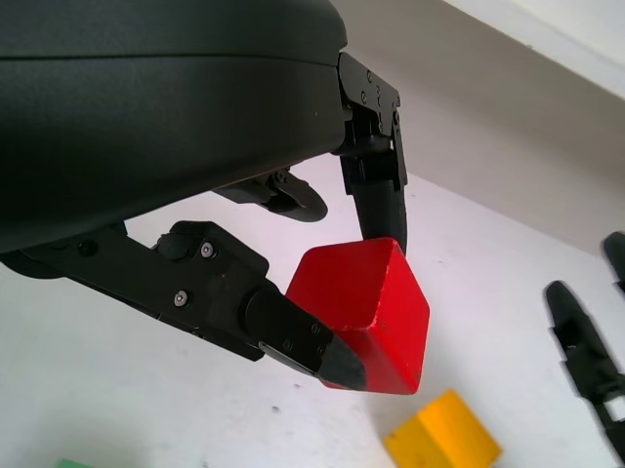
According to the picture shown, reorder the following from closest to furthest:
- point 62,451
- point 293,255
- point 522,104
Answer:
point 62,451, point 293,255, point 522,104

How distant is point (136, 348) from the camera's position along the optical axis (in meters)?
0.25

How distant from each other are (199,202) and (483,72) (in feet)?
1.35

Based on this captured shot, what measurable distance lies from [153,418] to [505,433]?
0.987 ft

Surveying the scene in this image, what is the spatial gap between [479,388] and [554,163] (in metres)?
0.41

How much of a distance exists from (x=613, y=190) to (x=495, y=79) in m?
0.30

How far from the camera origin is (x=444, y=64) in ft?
1.66

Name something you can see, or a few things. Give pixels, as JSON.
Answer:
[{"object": "red block", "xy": [377, 311]}]

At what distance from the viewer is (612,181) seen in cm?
60.4

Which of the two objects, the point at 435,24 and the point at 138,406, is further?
the point at 435,24

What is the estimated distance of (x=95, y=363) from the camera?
0.761ft

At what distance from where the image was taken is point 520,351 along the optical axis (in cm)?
43.4

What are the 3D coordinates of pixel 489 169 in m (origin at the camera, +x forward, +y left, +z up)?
(0.614, -0.286, 0.099)

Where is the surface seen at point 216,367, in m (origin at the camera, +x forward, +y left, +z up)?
(0.263, 0.066, -0.094)

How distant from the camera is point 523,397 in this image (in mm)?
386

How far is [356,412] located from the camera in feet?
0.94

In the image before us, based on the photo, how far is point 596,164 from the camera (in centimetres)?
58.7

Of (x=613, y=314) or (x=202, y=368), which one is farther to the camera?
(x=613, y=314)
